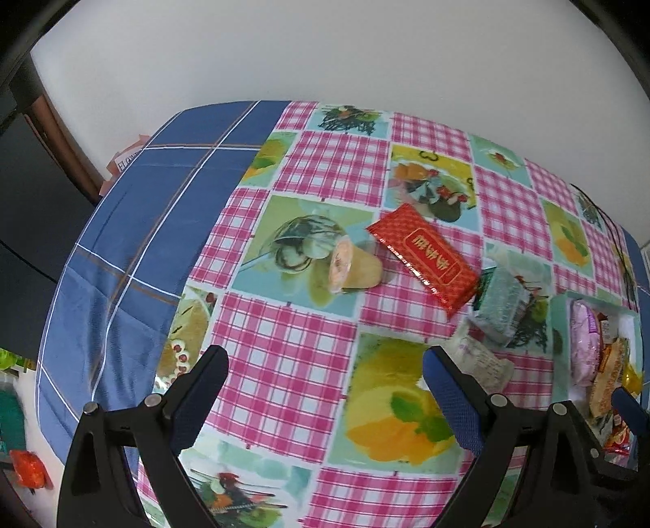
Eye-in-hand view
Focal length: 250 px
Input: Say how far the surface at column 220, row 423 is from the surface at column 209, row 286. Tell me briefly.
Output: About 129 millimeters apart.
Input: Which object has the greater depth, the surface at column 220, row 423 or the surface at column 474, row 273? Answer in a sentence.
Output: That's the surface at column 474, row 273.
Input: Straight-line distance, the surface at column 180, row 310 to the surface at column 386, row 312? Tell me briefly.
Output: Around 194 millimeters.
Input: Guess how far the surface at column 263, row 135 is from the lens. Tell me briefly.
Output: 319 millimeters, roughly.
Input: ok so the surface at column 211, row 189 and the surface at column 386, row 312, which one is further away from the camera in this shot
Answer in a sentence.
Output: The surface at column 211, row 189 lies farther out.
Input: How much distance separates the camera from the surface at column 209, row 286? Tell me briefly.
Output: Around 224 millimeters.
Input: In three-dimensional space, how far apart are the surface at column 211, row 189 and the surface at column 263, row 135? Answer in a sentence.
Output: I'd say 120 millimeters.
